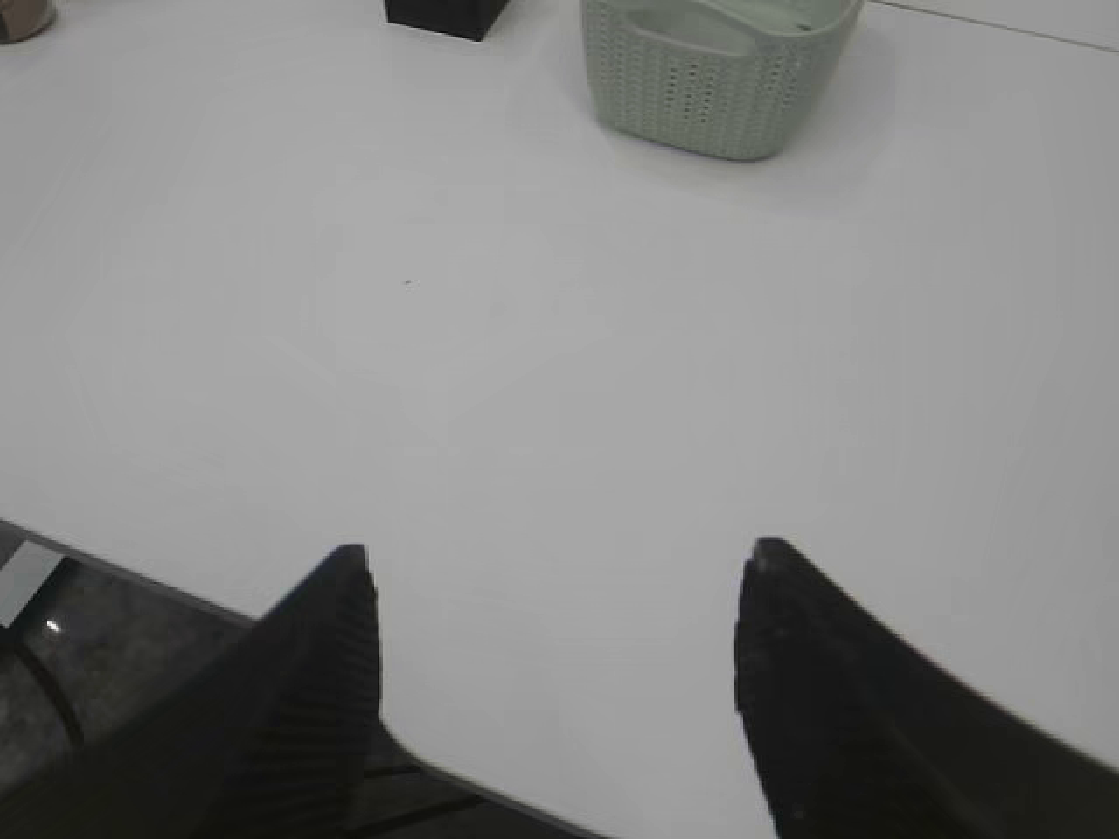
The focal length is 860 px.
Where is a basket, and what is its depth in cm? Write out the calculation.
Pixel: (717, 74)
Endpoints: (588, 81), (827, 81)
Apparent size = 827 - 588 = 239 px
Real size ≈ 13.6 cm
Depth = focal length · real size / apparent size = 860 · 13.6 / 239 = 48.9 cm
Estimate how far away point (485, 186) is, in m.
0.502
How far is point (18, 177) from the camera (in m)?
0.499
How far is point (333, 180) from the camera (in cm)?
50.2
